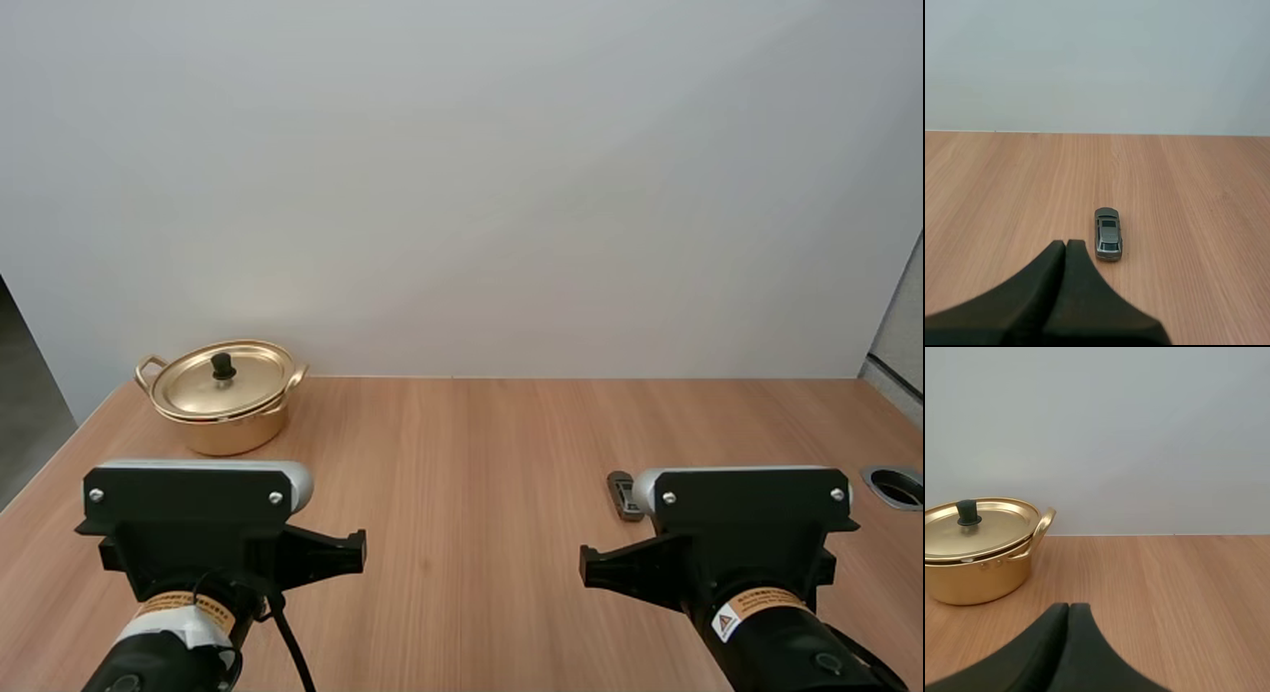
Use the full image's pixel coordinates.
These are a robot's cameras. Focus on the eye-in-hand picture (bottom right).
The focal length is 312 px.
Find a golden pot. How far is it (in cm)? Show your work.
Location: (975, 581)
Edge pixels: (964, 500), (973, 604)
Size in pixels = √((973 − 964)² + (604 − 500)²) = 104 px
Actual size ≈ 11.9 cm
Distance = focal length × actual size ÷ size in pixels = 312 × 11.9 ÷ 104 = 35.7 cm
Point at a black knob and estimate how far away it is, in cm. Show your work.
Location: (967, 513)
Edge pixels: (967, 499), (970, 525)
Size in pixels = √((970 − 967)² + (525 − 499)²) = 26 px
Actual size ≈ 3.1 cm
Distance = focal length × actual size ÷ size in pixels = 312 × 3.1 ÷ 26 = 37.2 cm
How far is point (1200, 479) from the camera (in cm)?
46.1
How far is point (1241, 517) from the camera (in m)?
0.50
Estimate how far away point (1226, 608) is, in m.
0.34
